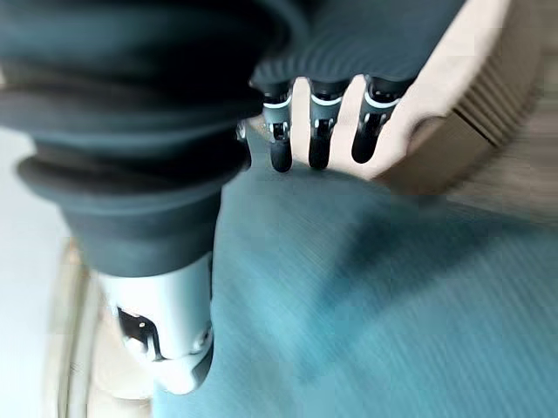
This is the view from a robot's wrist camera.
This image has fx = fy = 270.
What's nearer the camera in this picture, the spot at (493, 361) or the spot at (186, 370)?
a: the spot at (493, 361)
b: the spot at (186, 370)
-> b: the spot at (186, 370)
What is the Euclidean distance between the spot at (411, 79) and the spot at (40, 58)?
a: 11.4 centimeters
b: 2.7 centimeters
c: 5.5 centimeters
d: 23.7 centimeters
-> a: 11.4 centimeters
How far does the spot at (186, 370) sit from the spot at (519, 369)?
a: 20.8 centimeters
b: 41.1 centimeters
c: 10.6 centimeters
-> c: 10.6 centimeters
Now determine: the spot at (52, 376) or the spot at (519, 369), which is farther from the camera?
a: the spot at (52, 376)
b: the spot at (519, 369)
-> a: the spot at (52, 376)
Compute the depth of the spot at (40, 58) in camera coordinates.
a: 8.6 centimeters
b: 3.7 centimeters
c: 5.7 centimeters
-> b: 3.7 centimeters
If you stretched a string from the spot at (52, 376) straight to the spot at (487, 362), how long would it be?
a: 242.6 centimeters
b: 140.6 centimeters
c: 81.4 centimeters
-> c: 81.4 centimeters
